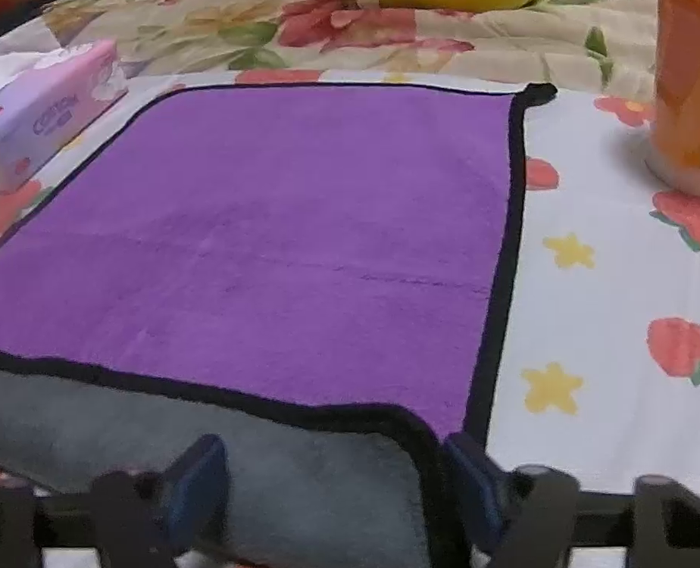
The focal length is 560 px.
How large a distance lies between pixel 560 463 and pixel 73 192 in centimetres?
32.0

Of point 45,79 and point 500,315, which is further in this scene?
point 45,79

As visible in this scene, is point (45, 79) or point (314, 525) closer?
point (314, 525)

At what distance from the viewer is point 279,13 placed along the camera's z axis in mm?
631

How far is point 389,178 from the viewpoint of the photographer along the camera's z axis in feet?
0.97

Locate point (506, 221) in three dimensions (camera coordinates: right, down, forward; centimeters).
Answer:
(7.4, -3.0, 25.9)

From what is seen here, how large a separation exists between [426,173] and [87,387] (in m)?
0.20

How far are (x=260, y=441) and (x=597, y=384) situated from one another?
0.406ft

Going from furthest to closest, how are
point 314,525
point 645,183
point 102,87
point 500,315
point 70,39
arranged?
point 70,39, point 102,87, point 645,183, point 500,315, point 314,525

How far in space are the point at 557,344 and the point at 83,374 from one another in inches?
7.48

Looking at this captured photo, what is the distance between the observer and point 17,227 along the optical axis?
307 mm

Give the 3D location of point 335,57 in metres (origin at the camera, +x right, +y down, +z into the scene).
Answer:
(-0.013, -0.210, 0.491)

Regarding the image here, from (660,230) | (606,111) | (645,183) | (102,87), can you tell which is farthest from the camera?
(102,87)

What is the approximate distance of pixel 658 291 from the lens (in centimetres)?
22.3

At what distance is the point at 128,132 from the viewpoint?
381mm

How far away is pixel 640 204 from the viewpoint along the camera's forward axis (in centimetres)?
26.7

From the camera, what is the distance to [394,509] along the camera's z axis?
145 mm

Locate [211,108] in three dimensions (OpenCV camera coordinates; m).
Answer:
(-0.100, -0.129, 0.387)

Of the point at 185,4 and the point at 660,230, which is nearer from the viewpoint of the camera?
the point at 660,230

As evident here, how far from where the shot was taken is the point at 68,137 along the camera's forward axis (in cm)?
39.5

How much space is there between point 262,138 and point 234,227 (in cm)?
9.0

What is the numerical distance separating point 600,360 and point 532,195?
0.358ft

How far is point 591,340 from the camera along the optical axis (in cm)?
20.9
